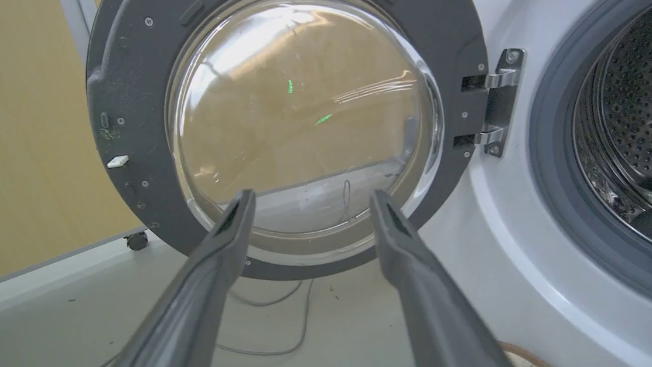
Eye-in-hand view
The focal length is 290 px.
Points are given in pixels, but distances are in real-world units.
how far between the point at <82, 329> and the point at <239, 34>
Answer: 799 millimetres.
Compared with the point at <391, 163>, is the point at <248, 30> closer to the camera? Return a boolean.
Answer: True
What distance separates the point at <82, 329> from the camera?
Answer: 637 millimetres.
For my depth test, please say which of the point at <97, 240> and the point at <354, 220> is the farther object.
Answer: The point at <97, 240>.
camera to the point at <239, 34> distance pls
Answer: 270 millimetres.
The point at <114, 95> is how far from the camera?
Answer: 275 millimetres.
